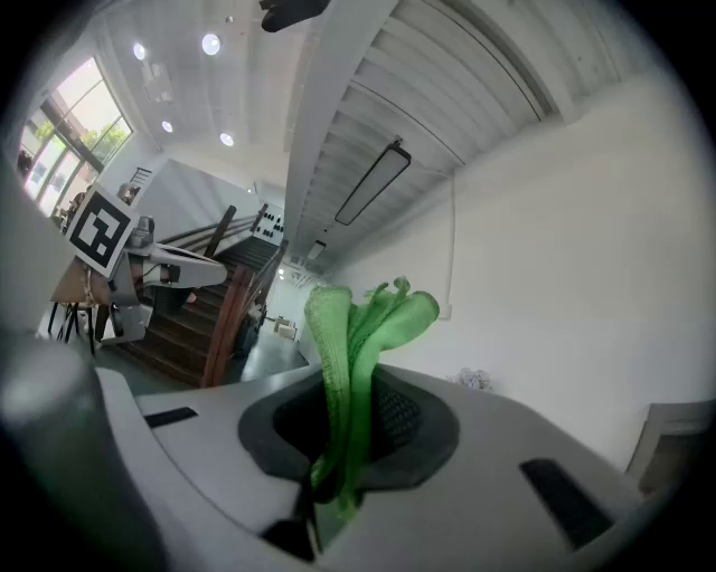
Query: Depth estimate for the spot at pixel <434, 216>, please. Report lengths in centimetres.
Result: 134.3cm
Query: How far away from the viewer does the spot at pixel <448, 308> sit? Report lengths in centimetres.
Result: 91.9cm
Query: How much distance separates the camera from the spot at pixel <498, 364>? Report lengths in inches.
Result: 22.6in
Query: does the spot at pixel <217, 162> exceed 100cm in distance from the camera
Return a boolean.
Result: true
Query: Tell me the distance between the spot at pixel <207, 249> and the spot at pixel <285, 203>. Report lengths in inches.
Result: 84.1in
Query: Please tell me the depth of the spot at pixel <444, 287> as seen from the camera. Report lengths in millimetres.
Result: 1026mm
